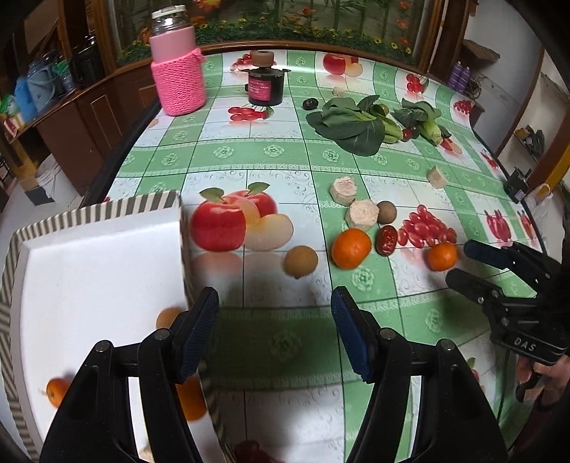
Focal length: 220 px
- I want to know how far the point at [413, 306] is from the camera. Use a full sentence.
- The camera is separated from the point at [413, 306] by 0.154 m.
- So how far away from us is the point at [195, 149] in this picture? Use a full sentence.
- From the viewpoint of this photo, the point at [195, 149] is 0.244 m away.
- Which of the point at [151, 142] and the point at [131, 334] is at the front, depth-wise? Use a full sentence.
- Out of the point at [151, 142] and the point at [131, 334], closest to the camera is the point at [131, 334].
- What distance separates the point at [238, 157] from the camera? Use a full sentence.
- Seen from the camera, the point at [238, 157] lies at a depth of 0.235 m.
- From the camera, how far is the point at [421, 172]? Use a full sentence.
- Seen from the camera, the point at [421, 172] lies at a depth of 0.246 m.
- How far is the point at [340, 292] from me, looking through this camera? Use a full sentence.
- The z-distance from the camera to the point at [340, 292] is 0.106 m.
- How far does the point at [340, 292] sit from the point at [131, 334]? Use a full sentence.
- The segment joining the point at [131, 334] and the point at [340, 292] has a length of 0.149 m.
